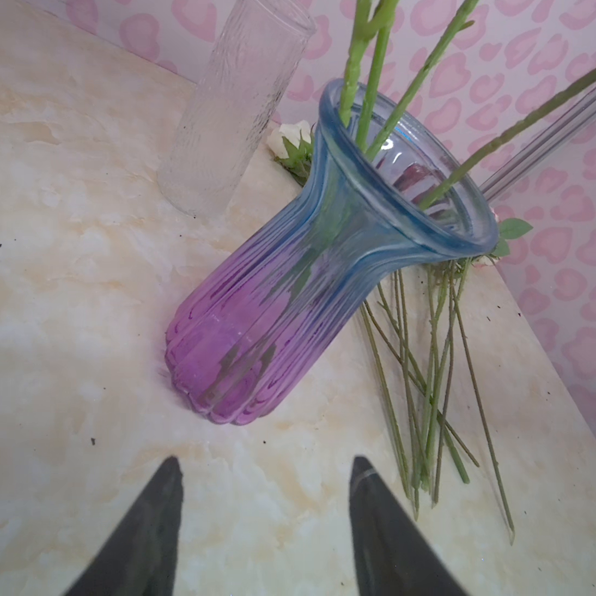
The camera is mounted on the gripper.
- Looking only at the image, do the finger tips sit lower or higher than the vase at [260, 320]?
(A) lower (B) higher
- A
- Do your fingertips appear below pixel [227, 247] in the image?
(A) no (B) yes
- B
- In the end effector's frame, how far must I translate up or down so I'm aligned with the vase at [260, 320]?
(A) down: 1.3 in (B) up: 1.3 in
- A
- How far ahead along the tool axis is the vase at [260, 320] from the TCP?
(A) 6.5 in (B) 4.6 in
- B
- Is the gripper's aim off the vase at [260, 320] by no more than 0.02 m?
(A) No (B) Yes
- A
